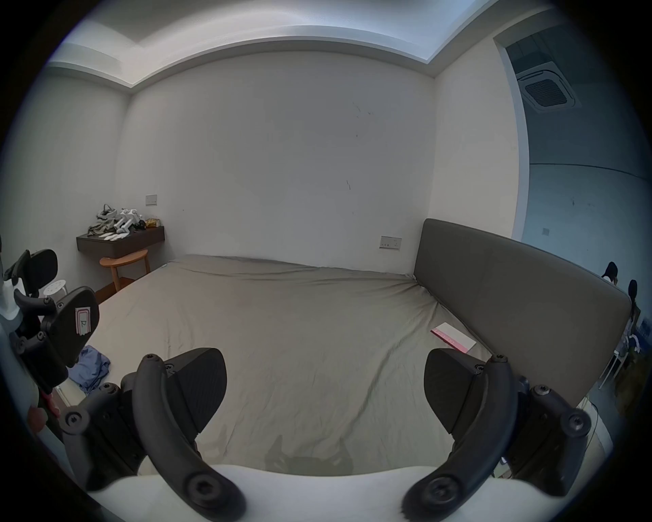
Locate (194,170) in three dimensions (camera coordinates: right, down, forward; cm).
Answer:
(-108.9, -74.9, 123.6)

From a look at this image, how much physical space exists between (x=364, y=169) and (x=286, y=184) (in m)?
0.593

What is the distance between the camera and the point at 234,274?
118.3 cm

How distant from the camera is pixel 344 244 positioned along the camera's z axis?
147.5 cm

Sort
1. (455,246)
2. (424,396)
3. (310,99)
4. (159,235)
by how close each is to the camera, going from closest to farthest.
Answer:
1. (424,396)
2. (455,246)
3. (310,99)
4. (159,235)

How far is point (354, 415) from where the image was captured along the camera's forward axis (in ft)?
1.350

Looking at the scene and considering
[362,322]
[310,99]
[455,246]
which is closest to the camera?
[362,322]

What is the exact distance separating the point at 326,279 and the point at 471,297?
35.73 inches

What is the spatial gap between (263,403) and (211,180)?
1.536 m

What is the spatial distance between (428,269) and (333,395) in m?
1.135

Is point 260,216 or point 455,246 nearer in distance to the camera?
point 455,246

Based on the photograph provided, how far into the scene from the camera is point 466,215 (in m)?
0.966

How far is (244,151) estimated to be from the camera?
48.23 inches

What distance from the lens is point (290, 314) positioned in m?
0.857

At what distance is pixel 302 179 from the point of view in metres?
1.318

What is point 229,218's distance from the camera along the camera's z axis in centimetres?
137.9

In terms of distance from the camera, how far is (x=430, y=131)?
3.952 feet

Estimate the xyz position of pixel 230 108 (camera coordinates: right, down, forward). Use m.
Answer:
(-0.770, -1.225, 1.095)

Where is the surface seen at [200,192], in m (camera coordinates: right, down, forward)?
(-1.025, -0.566, 1.297)

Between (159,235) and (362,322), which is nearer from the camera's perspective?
(362,322)

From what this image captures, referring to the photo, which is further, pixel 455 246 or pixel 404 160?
pixel 404 160

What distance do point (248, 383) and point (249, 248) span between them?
45.57 inches

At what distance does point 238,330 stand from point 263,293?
1.105ft
